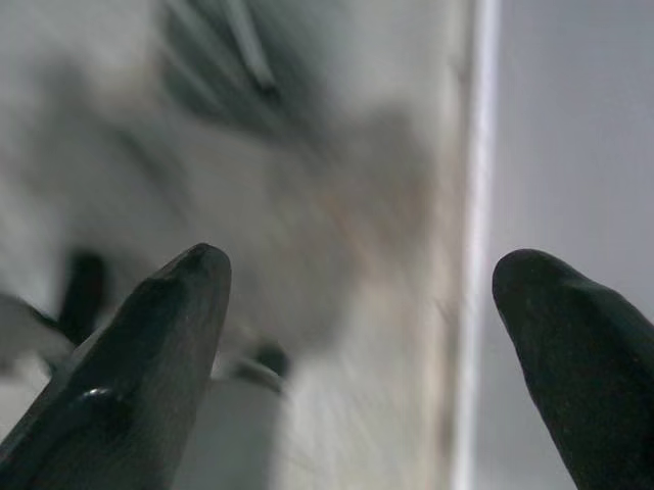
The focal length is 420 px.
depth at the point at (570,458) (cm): 7.3
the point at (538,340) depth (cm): 8.2
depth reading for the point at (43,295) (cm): 60.6
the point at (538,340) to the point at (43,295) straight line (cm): 69.6
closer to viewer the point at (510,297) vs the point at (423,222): point at (510,297)
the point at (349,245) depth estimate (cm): 63.8
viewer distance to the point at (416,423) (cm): 61.4
